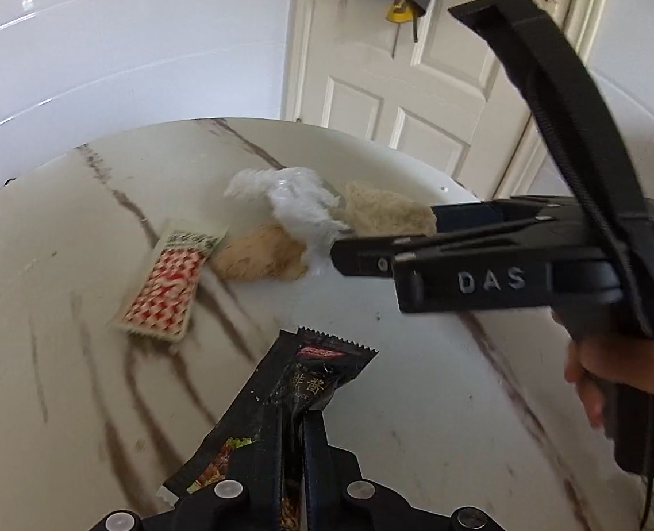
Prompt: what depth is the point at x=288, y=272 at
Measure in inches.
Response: 8.7 inches or so.

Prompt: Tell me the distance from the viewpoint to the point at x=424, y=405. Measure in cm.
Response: About 17.9 centimetres from the camera.

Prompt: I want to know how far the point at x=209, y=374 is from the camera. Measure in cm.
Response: It's roughly 17.5 centimetres from the lens.

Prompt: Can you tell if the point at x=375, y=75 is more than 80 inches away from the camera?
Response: No

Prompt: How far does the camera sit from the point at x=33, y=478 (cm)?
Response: It's 11.4 centimetres away.

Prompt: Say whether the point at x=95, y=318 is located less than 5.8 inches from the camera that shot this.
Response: No

